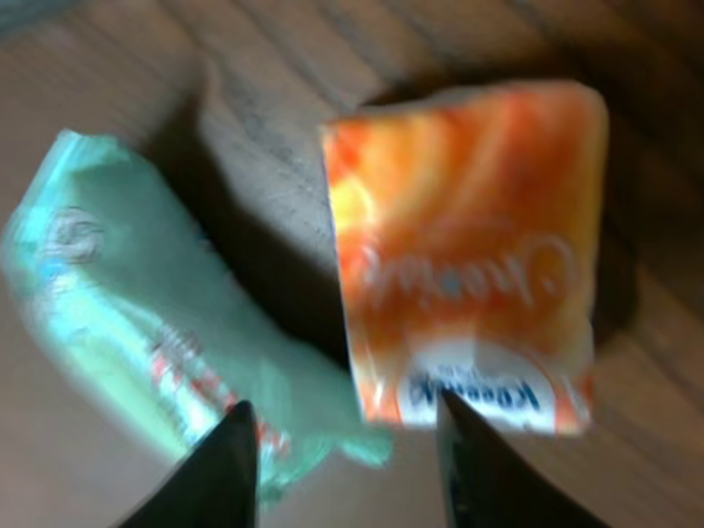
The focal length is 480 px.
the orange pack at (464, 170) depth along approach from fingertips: 13 millimetres
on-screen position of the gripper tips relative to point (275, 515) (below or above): Above
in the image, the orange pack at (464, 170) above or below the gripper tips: Above
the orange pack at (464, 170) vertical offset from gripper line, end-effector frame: Up: 50 millimetres
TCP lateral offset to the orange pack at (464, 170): Right: 23 millimetres
